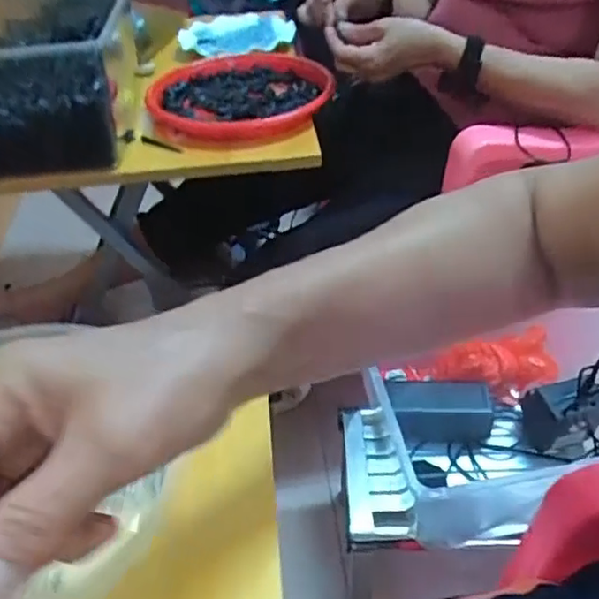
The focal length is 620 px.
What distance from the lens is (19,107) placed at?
0.662m

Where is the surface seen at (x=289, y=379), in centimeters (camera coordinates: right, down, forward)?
(-0.5, 3.7, 28.2)

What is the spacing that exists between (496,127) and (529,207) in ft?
1.393

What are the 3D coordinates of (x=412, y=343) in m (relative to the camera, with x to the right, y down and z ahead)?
(0.058, 0.023, 0.320)

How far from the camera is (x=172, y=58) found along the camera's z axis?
991mm

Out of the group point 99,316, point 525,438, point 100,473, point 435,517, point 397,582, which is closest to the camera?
point 100,473

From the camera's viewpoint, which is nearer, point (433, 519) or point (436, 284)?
point (436, 284)

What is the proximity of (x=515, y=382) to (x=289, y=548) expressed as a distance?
393mm

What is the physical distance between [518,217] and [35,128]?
539mm

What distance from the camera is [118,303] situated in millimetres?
1157

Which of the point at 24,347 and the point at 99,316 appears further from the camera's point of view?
the point at 99,316

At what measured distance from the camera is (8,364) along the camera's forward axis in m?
0.202

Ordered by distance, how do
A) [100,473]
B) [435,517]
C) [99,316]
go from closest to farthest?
[100,473]
[435,517]
[99,316]

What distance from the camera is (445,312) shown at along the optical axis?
32.4 cm

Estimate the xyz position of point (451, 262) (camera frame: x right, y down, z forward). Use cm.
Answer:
(7.9, -1.9, 32.0)

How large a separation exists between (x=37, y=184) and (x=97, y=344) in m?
0.549

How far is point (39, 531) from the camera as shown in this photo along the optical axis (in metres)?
0.189

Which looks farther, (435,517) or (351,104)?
(351,104)

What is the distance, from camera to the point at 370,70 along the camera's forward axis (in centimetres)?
71.0

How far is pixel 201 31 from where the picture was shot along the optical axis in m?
1.029

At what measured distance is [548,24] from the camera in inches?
30.20

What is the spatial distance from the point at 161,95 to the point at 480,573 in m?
0.755

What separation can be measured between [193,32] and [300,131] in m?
0.384
